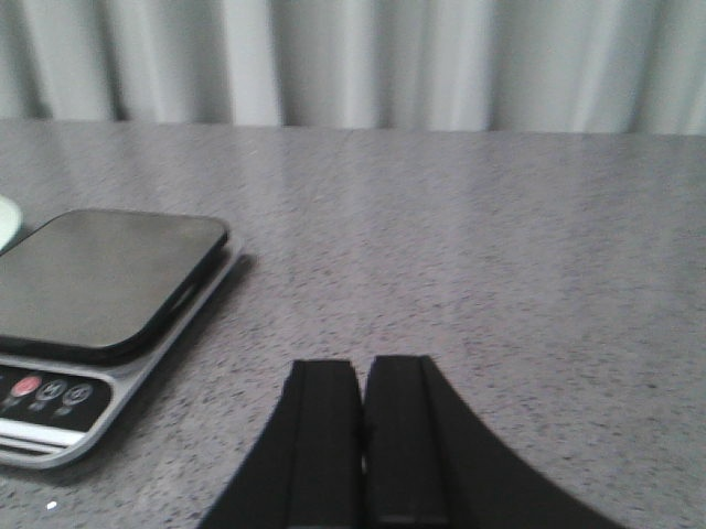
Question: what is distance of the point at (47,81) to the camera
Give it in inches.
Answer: About 28.8 inches.

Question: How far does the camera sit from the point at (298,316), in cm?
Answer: It's roughly 35.3 centimeters from the lens.

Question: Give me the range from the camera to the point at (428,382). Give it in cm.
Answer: Estimated at 9.7 centimeters.

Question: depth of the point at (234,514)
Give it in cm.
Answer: Depth: 6.7 centimeters.

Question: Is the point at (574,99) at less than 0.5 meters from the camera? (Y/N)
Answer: N.

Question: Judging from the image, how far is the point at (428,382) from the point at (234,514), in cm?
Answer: My estimate is 4.3 centimeters.

